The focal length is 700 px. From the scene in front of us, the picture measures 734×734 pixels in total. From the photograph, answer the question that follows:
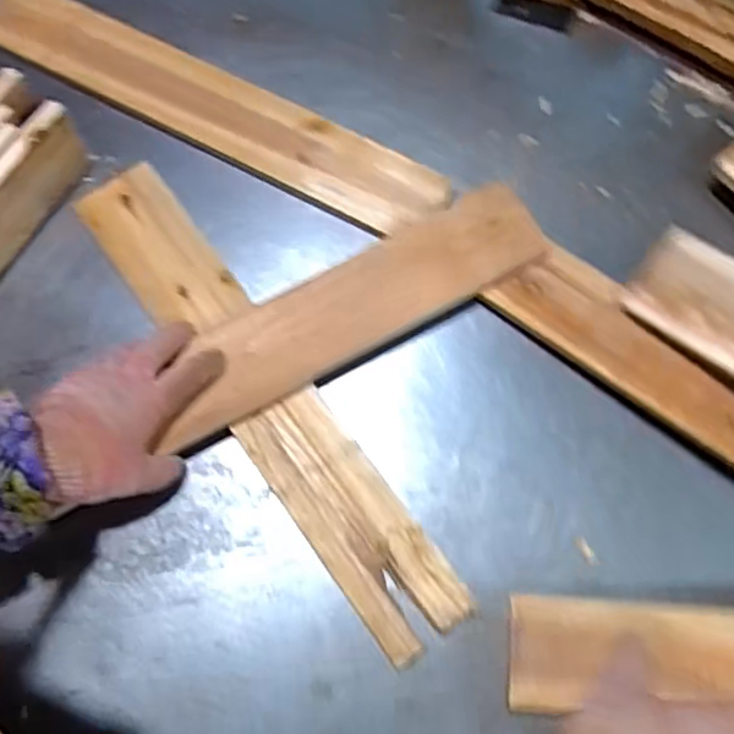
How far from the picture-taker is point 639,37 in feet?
2.307

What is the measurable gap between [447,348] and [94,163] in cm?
37.1

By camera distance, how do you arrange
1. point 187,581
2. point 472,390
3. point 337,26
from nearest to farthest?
point 187,581
point 472,390
point 337,26

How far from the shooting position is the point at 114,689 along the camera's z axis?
20.99 inches

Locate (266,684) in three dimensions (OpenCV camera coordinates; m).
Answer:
(-0.078, 0.245, 0.543)

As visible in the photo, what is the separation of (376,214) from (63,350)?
0.981ft

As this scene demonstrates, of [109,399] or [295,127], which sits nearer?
[109,399]

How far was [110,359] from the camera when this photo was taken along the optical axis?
21.66 inches

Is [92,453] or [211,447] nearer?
[92,453]

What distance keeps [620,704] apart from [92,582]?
0.394 metres

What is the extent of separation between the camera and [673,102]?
2.234ft

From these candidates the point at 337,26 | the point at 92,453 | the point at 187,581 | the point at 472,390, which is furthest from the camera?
the point at 337,26

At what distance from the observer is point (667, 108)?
67.9 cm

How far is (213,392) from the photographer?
565mm

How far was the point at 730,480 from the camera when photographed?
582mm

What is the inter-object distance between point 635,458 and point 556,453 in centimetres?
6.6

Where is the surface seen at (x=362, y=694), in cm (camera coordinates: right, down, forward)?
(-0.3, 25.2, 54.2)

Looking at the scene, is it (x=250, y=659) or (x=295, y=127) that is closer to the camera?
(x=250, y=659)

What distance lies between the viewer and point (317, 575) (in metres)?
0.560

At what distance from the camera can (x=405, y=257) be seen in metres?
0.599

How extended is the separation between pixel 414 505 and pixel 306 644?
137 mm

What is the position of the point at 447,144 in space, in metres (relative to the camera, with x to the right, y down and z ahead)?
(0.078, -0.215, 0.682)

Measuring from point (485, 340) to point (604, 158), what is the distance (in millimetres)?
223
